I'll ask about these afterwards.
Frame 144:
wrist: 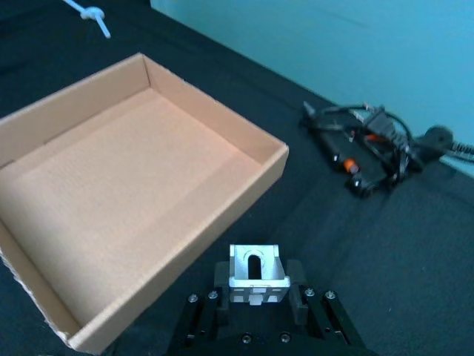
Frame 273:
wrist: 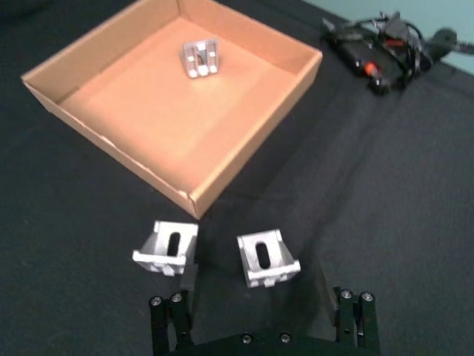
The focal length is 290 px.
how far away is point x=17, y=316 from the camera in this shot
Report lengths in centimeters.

21.1 centimeters

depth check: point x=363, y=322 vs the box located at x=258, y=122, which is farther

the box located at x=258, y=122

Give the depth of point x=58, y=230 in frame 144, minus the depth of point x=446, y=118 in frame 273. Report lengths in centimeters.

-7.4 centimeters

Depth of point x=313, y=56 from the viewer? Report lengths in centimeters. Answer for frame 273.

29.9 centimeters

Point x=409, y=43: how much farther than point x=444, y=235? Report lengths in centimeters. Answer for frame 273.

4.8 centimeters

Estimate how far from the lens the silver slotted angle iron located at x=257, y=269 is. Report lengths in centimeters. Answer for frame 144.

16.9 centimeters

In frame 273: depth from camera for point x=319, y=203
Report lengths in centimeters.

26.0 centimeters

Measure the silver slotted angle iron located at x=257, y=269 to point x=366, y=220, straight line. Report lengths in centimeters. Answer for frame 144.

13.6 centimeters

